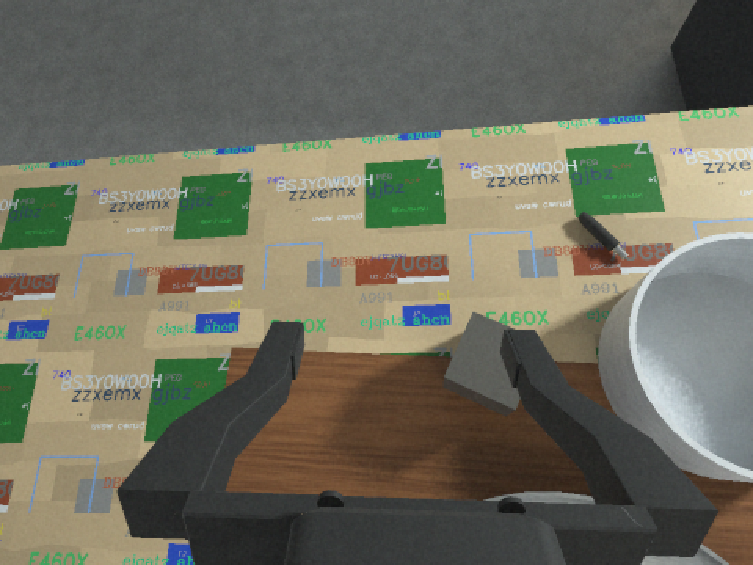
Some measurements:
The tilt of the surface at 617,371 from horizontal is 89°.
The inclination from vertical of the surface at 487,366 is 90°.
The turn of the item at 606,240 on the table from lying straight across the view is 54°.
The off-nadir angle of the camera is 21°.
